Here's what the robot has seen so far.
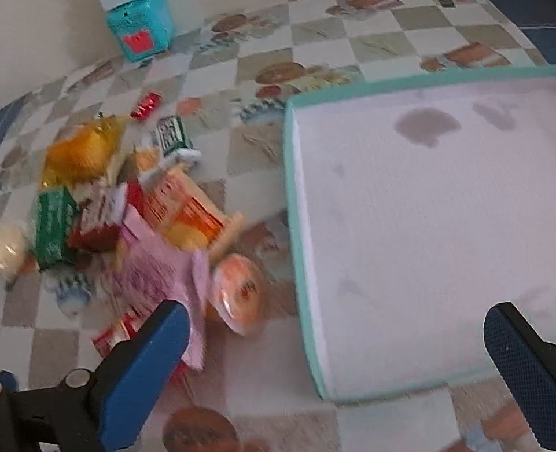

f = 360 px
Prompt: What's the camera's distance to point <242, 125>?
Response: 13.0 inches.

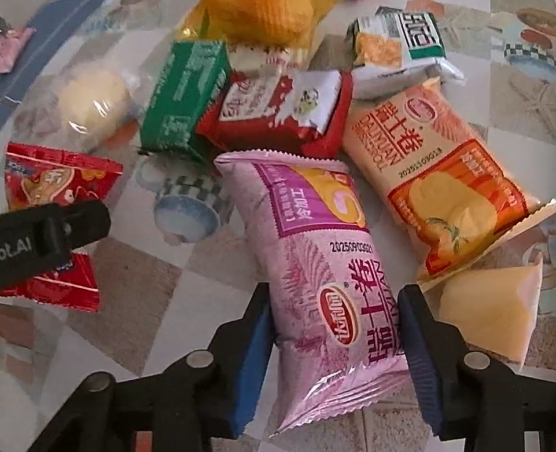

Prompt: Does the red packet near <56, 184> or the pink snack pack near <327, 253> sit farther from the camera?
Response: The red packet.

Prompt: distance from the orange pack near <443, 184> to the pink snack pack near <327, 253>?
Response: 2.4 inches.

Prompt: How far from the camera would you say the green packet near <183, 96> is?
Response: 7.4 inches.

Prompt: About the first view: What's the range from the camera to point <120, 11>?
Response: 15.8 inches.

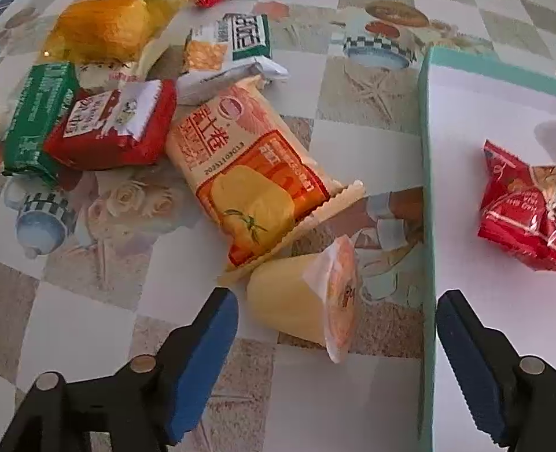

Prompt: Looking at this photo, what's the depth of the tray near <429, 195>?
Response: 5.9 inches.

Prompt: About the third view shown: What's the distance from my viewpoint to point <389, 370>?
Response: 5.5 inches.

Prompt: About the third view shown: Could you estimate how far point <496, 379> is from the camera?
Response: 2.4 inches.

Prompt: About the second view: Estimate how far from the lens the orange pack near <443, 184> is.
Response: 5.1 inches.

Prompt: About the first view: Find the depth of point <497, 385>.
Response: 6.5 inches.

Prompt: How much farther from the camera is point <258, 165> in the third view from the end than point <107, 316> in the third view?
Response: 5.6 inches.

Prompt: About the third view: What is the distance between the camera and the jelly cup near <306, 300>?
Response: 4.6 inches.

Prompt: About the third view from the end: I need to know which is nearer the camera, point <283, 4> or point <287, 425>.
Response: Point <287, 425>.

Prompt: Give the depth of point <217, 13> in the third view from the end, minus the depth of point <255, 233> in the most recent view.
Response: 13.6 inches.

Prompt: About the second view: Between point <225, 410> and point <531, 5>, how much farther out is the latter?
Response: 5.1 inches.

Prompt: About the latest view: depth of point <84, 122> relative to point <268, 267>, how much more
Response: 1.4 inches.

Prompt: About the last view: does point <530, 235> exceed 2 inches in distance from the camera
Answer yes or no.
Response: Yes.

